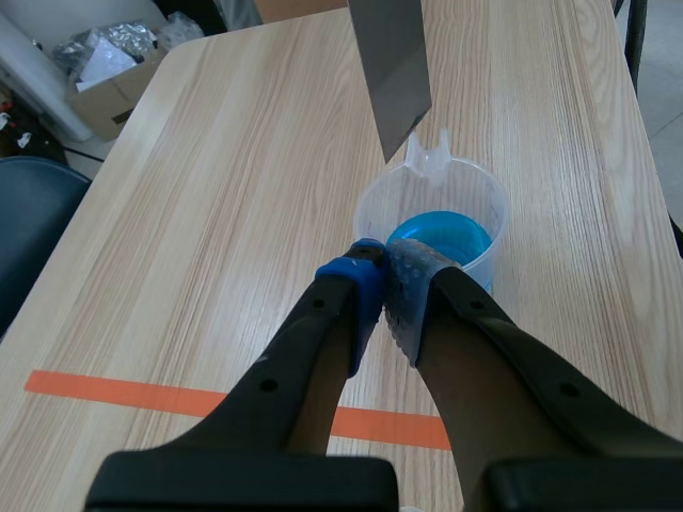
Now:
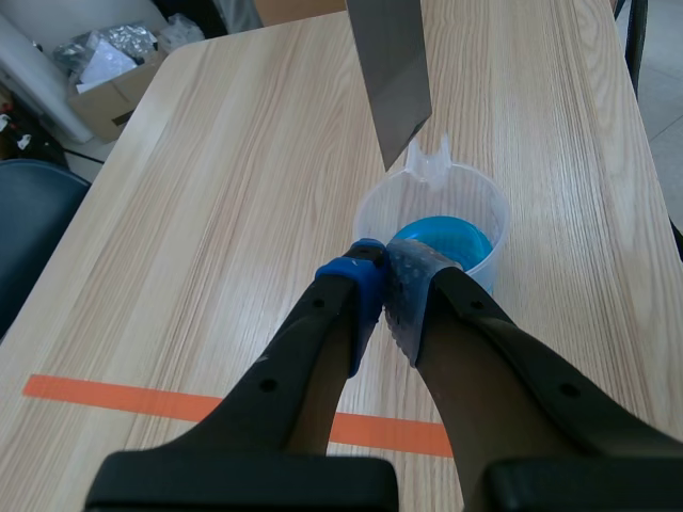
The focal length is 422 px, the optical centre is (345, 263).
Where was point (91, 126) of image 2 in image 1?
[90, 124]
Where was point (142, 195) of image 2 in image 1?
[143, 192]
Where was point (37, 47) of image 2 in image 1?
[37, 46]
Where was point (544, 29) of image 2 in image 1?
[544, 25]
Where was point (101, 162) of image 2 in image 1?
[101, 160]
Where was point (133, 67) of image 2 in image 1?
[133, 65]
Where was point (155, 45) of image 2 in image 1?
[154, 43]
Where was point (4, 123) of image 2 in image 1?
[4, 121]
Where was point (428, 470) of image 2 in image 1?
[428, 463]
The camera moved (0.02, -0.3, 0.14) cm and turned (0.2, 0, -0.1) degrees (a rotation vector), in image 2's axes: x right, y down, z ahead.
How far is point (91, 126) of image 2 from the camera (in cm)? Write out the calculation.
Same point in image 1: (90, 124)
Lens distortion: small
Without the rotation = (90, 124) rotated by (-0.2, 0, 0.1) degrees = (91, 125)
Disparity in y = 125 - 126 = -1 px, too small to triangulate
Depth ≈ 190.7 cm
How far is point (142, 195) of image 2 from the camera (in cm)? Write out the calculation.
Same point in image 1: (143, 192)
Lens distortion: small
Without the rotation = (143, 192) rotated by (-0.2, 0, 0.1) degrees = (143, 193)
Disparity in y = 193 - 195 = -2 px, too small to triangulate
Depth ≈ 48.7 cm
